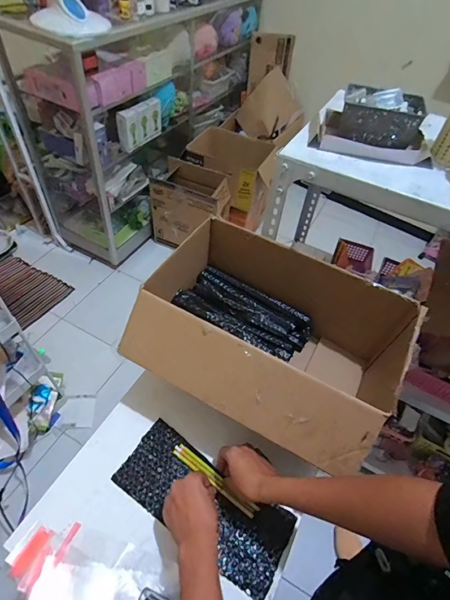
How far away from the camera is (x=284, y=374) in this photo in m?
0.511

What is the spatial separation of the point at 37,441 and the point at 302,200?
1247mm

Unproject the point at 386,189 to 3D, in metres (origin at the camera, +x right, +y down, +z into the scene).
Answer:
(0.258, -0.176, 0.546)

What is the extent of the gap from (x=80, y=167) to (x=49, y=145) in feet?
0.474

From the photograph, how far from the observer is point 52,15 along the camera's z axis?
106.5 centimetres

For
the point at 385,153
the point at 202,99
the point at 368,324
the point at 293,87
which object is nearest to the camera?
the point at 385,153

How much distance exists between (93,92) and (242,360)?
117.3cm

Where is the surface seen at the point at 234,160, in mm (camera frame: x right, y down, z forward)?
(48, -708, 1728)

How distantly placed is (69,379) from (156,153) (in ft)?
3.879

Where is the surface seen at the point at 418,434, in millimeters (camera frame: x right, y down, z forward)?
(628, 440, 1104)

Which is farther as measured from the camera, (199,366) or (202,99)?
(202,99)

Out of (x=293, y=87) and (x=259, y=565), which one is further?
(x=293, y=87)

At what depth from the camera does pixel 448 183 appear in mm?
558

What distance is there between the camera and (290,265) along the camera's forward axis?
2.274 feet

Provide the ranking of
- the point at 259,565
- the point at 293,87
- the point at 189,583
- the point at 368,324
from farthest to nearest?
the point at 293,87
the point at 368,324
the point at 259,565
the point at 189,583

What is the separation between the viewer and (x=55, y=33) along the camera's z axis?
106.2cm

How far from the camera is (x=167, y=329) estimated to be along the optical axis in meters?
0.563

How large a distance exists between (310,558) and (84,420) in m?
0.909

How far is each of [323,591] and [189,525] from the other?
0.740 ft

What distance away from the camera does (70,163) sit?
4.705ft

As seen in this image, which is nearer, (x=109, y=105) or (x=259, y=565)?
(x=259, y=565)

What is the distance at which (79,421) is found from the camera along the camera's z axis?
1.313m

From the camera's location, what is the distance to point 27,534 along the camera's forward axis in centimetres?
52.7
